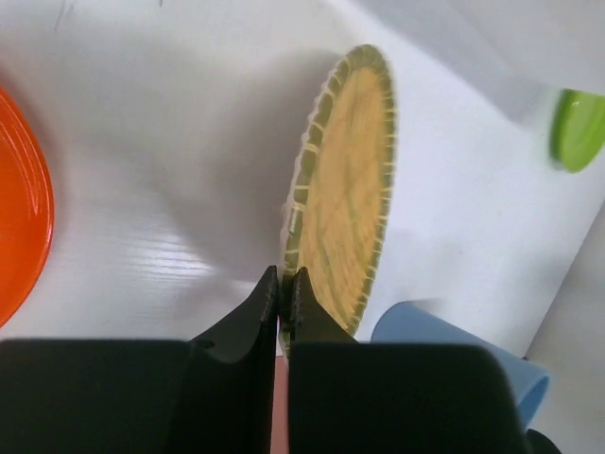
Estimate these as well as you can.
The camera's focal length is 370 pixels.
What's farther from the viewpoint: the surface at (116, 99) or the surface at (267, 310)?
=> surface at (116, 99)
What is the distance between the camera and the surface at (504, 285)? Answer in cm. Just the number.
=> 50.8
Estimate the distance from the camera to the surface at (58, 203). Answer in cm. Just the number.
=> 16.0
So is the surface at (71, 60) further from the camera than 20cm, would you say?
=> No
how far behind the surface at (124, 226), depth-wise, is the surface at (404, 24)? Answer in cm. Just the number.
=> 5.7
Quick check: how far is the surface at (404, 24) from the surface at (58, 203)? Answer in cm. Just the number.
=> 22.4
